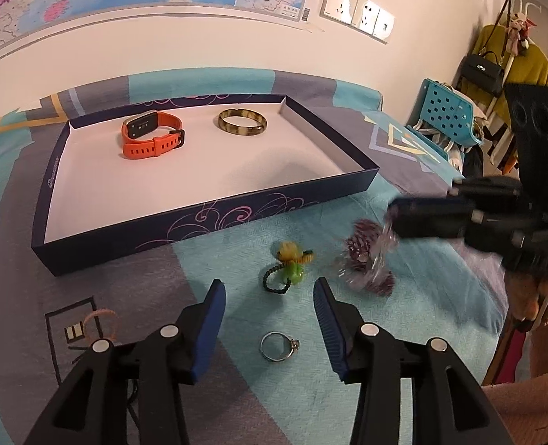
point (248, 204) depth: 16.1 centimetres
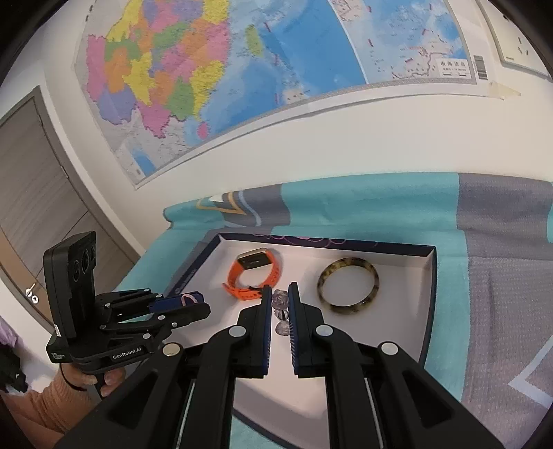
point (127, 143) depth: 45.9 centimetres
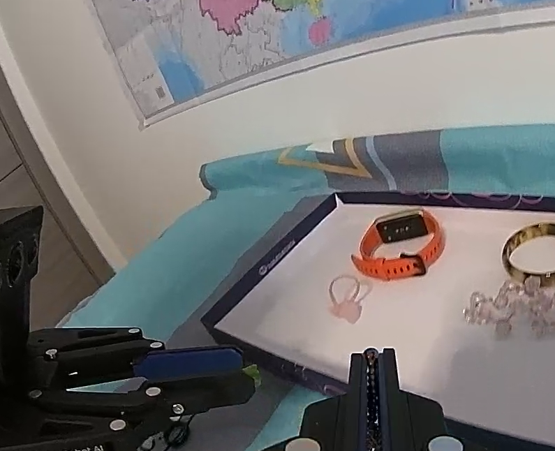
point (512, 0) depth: 28.5 centimetres
